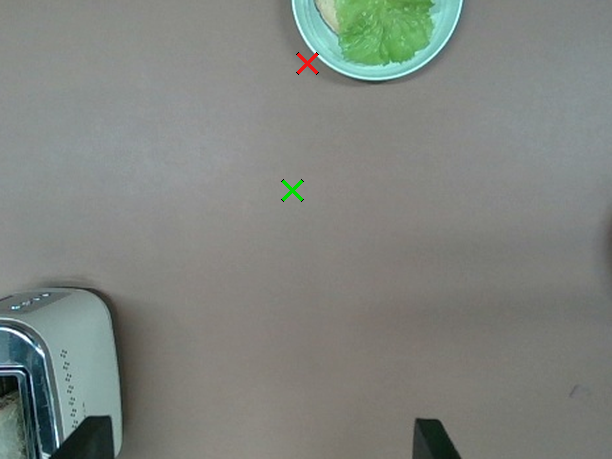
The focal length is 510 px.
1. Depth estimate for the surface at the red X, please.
The image puts the surface at the red X at a depth of 25 inches.
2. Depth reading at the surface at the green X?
Measured from the camera, the surface at the green X is 26 inches away.
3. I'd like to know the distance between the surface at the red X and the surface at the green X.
The distance of the surface at the red X from the surface at the green X is about 6 inches.
